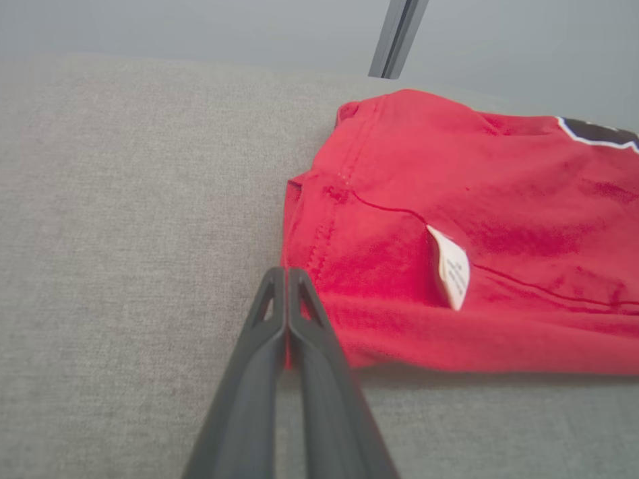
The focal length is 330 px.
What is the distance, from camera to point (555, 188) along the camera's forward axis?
8.20 inches

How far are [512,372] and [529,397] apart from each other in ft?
0.040

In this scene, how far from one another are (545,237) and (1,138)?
1.102 feet

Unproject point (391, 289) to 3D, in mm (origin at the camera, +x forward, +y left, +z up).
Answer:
(153, -33, -23)

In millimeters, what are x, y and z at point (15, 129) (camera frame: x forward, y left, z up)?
(203, 202, 74)

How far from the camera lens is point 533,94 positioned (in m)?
0.779

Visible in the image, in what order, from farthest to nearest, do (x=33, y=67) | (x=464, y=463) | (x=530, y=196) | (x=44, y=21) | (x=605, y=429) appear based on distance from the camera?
(x=44, y=21)
(x=33, y=67)
(x=530, y=196)
(x=605, y=429)
(x=464, y=463)

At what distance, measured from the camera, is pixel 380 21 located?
0.610 m

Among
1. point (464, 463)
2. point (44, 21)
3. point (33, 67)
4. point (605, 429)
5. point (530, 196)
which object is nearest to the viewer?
point (464, 463)

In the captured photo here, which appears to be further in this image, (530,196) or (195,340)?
(530,196)

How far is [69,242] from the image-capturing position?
0.153 m

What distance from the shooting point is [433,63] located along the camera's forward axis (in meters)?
0.699

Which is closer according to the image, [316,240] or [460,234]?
[316,240]

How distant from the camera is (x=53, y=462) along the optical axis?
3.95 inches

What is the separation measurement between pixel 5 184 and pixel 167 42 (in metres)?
0.511

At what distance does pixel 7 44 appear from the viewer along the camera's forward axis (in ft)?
1.670

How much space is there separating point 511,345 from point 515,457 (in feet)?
0.152

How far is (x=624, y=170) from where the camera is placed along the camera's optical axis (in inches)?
8.70

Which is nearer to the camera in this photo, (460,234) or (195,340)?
(195,340)

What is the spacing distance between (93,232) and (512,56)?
83.4 centimetres

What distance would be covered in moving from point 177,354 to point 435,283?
11.8cm

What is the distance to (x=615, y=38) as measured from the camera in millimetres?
701

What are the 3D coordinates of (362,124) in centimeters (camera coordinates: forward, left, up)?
(21.8, -2.8, 7.4)
